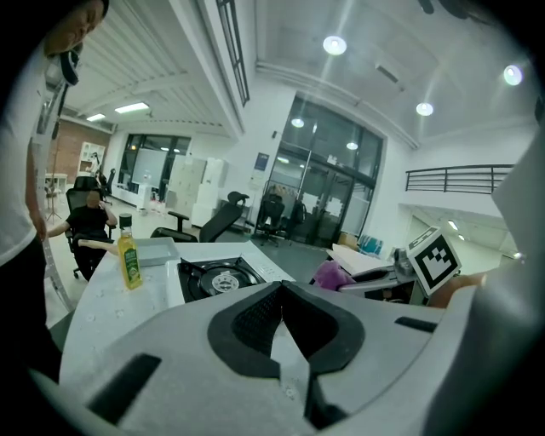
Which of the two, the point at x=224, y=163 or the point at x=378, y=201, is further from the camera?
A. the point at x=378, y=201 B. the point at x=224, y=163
A. the point at x=378, y=201

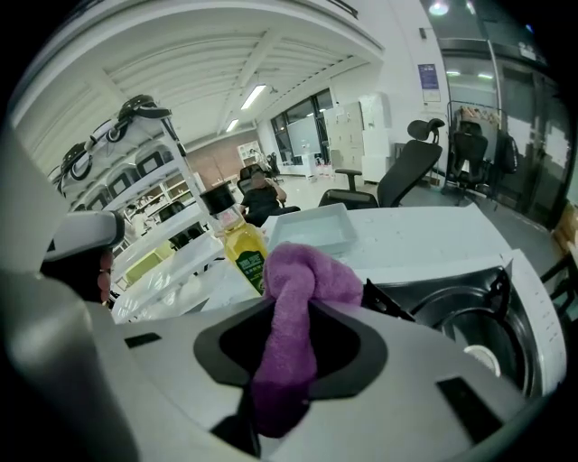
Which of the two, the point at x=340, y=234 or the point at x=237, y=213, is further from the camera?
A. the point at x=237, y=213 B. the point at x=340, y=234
B. the point at x=340, y=234

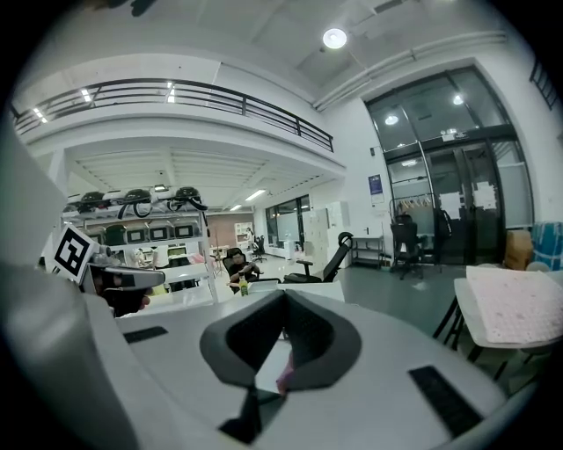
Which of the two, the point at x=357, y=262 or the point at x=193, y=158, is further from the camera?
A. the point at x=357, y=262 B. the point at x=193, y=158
A. the point at x=357, y=262

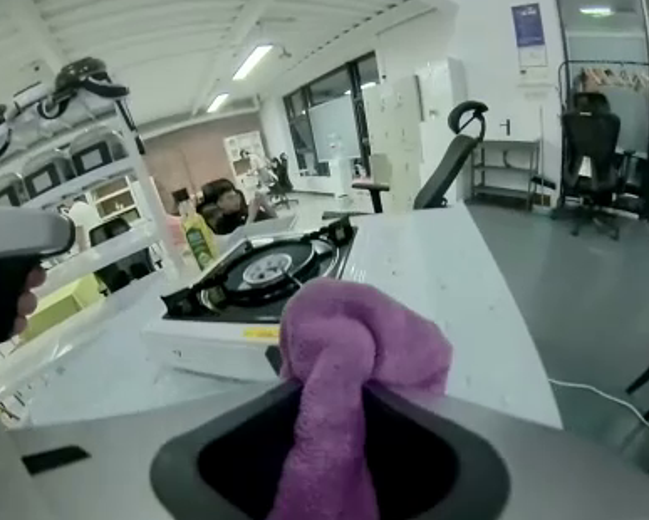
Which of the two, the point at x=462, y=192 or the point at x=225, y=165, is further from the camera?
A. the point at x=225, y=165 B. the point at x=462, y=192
A. the point at x=225, y=165

